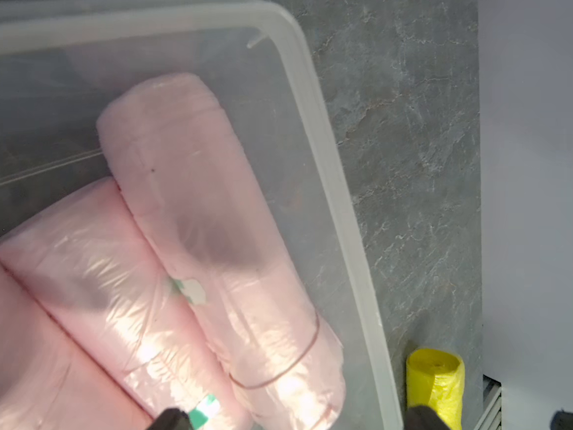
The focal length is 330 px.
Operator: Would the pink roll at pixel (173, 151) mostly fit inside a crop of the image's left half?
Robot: yes
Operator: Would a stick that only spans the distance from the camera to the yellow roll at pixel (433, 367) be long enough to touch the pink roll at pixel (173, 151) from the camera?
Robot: yes
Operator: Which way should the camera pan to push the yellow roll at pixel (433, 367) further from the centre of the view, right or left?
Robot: left
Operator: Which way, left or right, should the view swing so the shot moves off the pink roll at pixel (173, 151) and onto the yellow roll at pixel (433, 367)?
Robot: right
